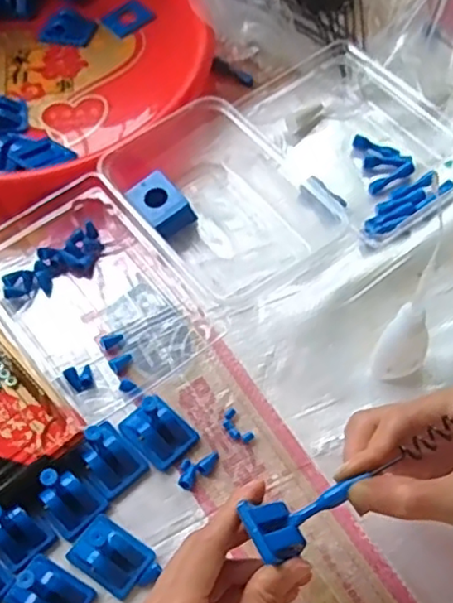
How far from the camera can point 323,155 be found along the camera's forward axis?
54.9 cm

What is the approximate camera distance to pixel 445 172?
528 millimetres

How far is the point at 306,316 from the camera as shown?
460mm

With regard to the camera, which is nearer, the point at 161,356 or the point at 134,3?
the point at 161,356

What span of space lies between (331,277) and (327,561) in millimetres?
208

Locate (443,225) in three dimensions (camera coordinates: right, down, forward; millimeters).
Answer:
(160, -51, 499)

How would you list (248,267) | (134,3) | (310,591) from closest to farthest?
1. (310,591)
2. (248,267)
3. (134,3)

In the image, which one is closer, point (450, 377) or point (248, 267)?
point (450, 377)

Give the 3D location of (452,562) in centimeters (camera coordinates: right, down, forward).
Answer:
(13.1, 15.0, 34.9)

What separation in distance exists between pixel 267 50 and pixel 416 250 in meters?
0.228

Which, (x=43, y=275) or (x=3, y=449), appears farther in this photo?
(x=43, y=275)

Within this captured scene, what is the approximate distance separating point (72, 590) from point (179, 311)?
0.663ft

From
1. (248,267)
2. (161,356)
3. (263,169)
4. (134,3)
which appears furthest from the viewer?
(134,3)

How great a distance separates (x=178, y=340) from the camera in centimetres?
44.7

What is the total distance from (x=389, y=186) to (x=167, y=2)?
0.279m

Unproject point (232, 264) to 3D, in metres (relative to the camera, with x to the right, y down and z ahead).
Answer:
(0.004, -0.024, 0.492)

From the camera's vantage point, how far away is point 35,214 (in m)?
0.515

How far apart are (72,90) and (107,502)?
371mm

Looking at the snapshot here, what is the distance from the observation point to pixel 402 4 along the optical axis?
59.2cm

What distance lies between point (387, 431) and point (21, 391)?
245 millimetres

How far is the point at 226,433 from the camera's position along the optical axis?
1.330ft

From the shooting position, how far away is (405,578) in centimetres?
34.7

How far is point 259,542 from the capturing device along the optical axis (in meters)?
0.287
